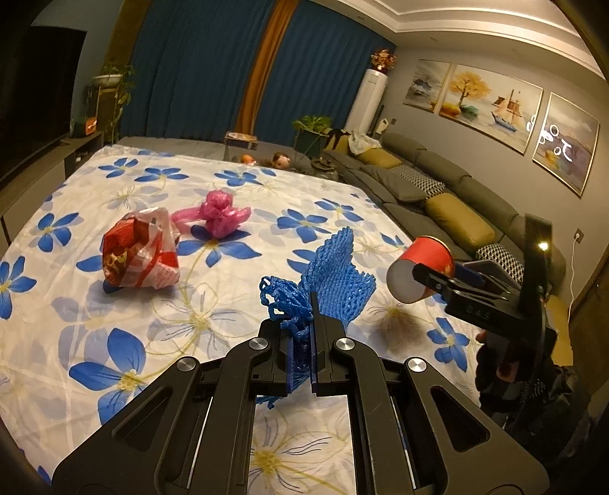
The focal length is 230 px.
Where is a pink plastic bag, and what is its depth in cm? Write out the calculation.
Pixel: (223, 219)
Opposite edges: (203, 201), (224, 237)
Span in the image = √((224 − 203)² + (237 − 201)²) = 42 px
Real span ≈ 5.4 cm
Depth = focal length × real span ÷ span in the image = 230 × 5.4 ÷ 42 = 29.6 cm
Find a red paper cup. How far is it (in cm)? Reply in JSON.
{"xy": [430, 251], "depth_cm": 24.6}
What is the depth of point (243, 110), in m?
2.69
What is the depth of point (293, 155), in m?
1.42
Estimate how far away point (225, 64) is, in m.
2.20
